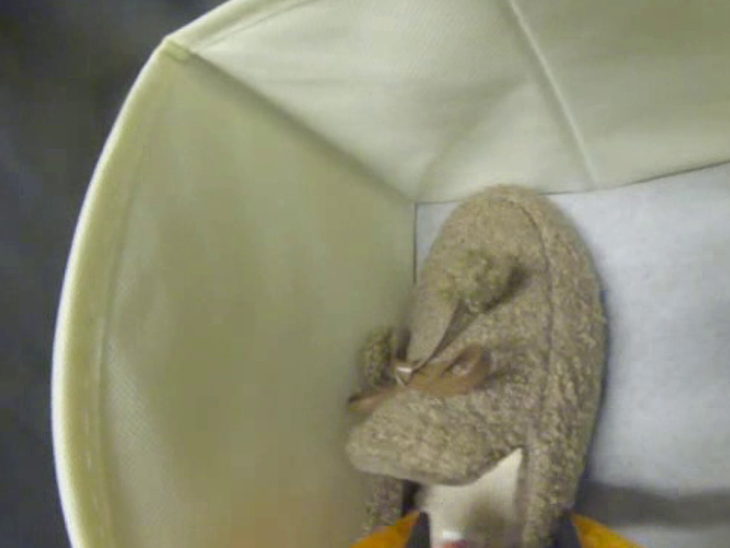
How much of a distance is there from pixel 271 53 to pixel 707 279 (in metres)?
0.179

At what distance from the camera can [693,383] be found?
146 millimetres

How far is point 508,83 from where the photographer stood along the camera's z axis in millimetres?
134

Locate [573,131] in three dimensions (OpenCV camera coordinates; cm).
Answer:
(6.9, -6.0, 15.2)

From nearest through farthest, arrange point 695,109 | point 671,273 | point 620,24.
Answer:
1. point 620,24
2. point 695,109
3. point 671,273

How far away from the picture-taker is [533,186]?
19.5 cm

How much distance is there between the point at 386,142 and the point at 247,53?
0.070 meters

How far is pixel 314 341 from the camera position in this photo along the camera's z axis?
170 mm

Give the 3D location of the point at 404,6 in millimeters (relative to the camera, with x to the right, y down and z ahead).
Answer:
(4, -80, 108)

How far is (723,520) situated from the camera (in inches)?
4.91

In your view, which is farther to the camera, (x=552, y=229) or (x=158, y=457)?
(x=552, y=229)

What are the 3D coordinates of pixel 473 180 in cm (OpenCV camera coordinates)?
(4.4, -4.7, 20.2)

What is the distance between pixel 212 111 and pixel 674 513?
0.785 ft

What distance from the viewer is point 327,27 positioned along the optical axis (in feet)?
0.396

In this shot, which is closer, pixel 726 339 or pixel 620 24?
pixel 620 24

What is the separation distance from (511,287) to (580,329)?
3.1cm

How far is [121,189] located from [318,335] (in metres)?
0.091

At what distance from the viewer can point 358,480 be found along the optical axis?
17.1cm

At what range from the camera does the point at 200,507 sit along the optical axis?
11.8cm

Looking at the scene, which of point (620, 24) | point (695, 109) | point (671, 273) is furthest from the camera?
point (671, 273)

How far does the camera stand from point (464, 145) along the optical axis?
0.175m

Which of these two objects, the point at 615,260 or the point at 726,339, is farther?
the point at 615,260

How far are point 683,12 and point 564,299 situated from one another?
0.112 meters
